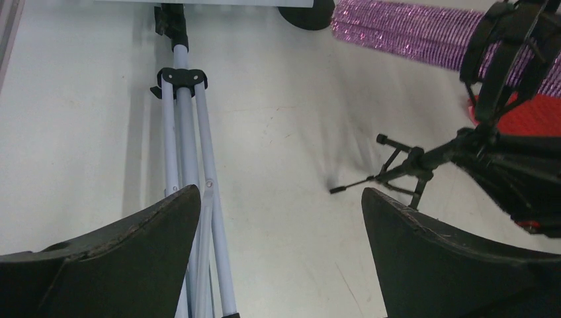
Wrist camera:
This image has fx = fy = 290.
1. Which side of the black mic mount at x=518, y=28, right or left from the camera's view, is nearer to the glittery purple microphone at x=419, y=32 for a hand to reach in?
left
2. If you extend the line from the black mic mount at x=518, y=28 through the glittery purple microphone at x=419, y=32 beyond the glittery purple microphone at x=419, y=32, does it keep heading right or left horizontally?
left
